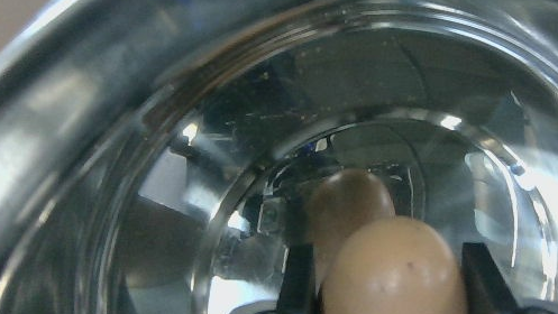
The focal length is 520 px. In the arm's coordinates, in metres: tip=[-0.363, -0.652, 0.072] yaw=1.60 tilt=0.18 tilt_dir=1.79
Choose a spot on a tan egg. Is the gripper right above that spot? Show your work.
Tan egg: at (393, 287)
Spot straight below the gripper: (387, 274)
Gap right in the image: about -0.004 m
Gap up in the image: about 0.006 m (measured in the arm's xy plane; from this camera angle, the point appears below the landing spot)
Image right, in the arm's axes = (cos(yaw), sin(yaw)) = (cos(1.60), sin(1.60)) = (-0.029, 1.000)
Image up, in the arm's axes = (-sin(yaw), cos(yaw)) = (-1.000, -0.029)
Move = gap right * image right + gap up * image up = -0.004 * (-0.029, 1.000) + 0.006 * (-1.000, -0.029) = (-0.006, -0.004) m
Goal = tip + move = (-0.363, -0.652) + (-0.006, -0.004) = (-0.369, -0.656) m
Distance to move = sqrt((-0.006)^2 + (-0.004)^2) = 0.007 m
Lined up (within 0.02 m)? 0.007 < 0.02, so yes
